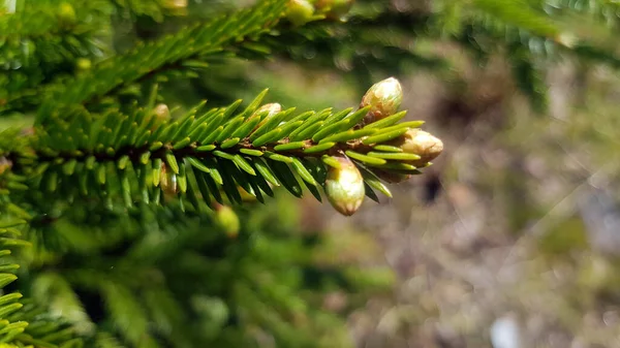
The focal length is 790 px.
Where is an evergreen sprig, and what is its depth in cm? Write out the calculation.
Position in the image: (208, 151)
Edge pixels: (9, 157), (419, 154)
Apparent span = √((419 - 9)² + (157 - 154)²) = 410 px
Actual span ≈ 8.7 cm
Distance from the camera = focal length × actual span / apparent span = 790 × 8.7 / 410 = 16.8 cm
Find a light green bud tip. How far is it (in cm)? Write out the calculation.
Position in the image: (345, 187)
Edge pixels: (342, 157), (347, 215)
Apparent span = √((347 - 342)² + (215 - 157)²) = 58 px
Actual span ≈ 1.2 cm
Distance from the camera = focal length × actual span / apparent span = 790 × 1.2 / 58 = 16.3 cm
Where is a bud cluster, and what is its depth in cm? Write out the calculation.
Position in the image: (405, 144)
Edge pixels: (339, 212), (401, 88)
Apparent span = √((401 - 339)² + (212 - 88)²) = 139 px
Actual span ≈ 2.8 cm
Distance from the camera = focal length × actual span / apparent span = 790 × 2.8 / 139 = 15.9 cm
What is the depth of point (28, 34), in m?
0.194
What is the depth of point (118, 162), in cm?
17.9
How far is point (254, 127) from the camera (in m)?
0.159
